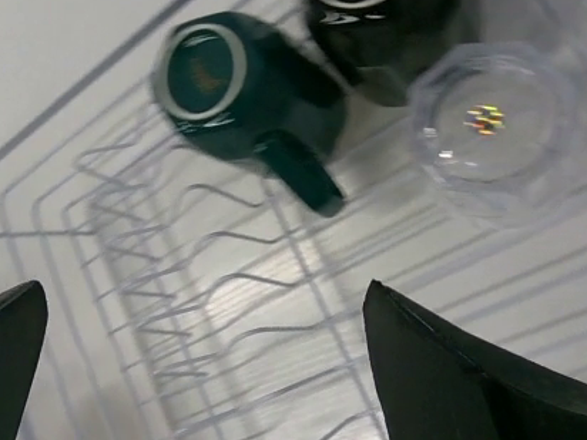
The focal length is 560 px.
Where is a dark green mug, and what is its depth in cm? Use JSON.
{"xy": [250, 101], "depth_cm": 26.2}
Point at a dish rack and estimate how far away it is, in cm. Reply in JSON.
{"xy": [205, 370], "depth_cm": 42.1}
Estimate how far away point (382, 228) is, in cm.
35.7
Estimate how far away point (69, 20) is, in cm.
49.5
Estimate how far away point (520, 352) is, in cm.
32.0
